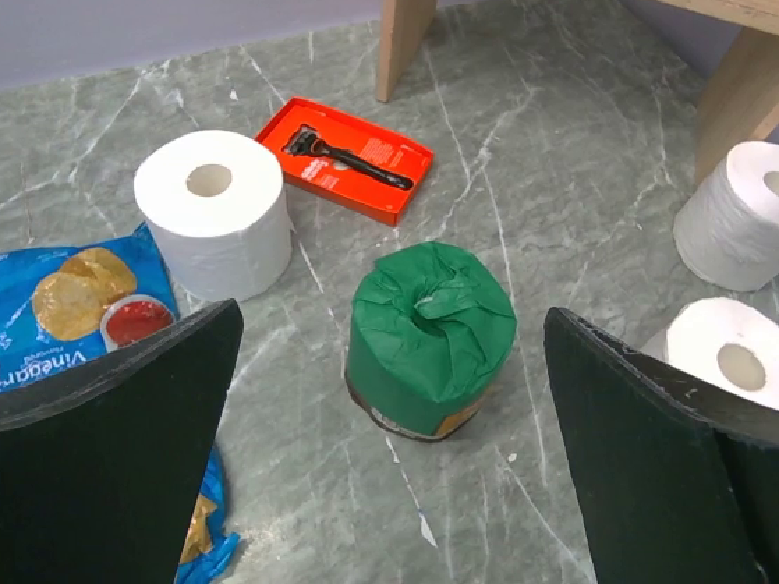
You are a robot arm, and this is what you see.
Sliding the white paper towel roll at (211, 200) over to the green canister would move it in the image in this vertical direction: down.
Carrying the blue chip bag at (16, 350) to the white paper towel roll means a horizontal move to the right in the frame.
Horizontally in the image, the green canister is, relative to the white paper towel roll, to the right.
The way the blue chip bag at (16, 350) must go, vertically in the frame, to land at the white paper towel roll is up.
